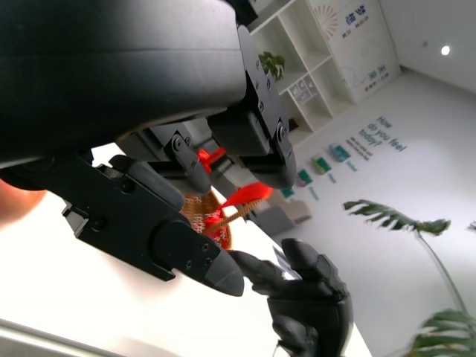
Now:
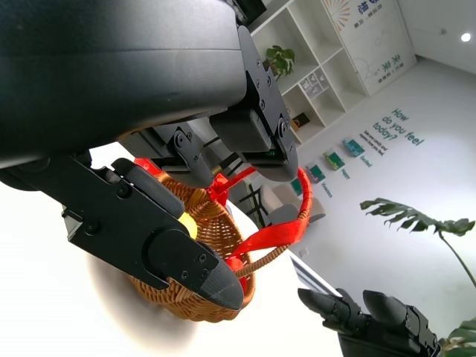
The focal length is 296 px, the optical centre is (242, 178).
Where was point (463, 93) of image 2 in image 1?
[443, 103]
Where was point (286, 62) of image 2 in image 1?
[276, 69]
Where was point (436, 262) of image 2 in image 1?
[416, 262]
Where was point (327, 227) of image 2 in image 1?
[313, 228]
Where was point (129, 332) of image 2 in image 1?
[123, 275]
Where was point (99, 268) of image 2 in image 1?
hidden
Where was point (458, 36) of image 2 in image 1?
[439, 49]
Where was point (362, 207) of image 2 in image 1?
[345, 208]
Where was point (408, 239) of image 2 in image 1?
[390, 240]
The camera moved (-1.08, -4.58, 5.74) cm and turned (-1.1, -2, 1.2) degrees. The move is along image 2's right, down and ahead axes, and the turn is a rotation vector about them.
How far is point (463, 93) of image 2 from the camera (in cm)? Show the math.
Match in image 1: (443, 103)
Lens distortion: small
Without the rotation = (443, 103) rotated by (1.1, 2, -1.2) degrees = (458, 91)
Shift in x = 458 - 463 = -5 px, too small to triangulate
Depth: about 299.3 cm
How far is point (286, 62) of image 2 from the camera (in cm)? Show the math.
Match in image 1: (276, 69)
Lens distortion: small
Without the rotation = (276, 69) rotated by (1.1, 2, -1.2) degrees = (284, 61)
Shift in x = 284 - 286 = -2 px, too small to triangulate
Depth: about 372.6 cm
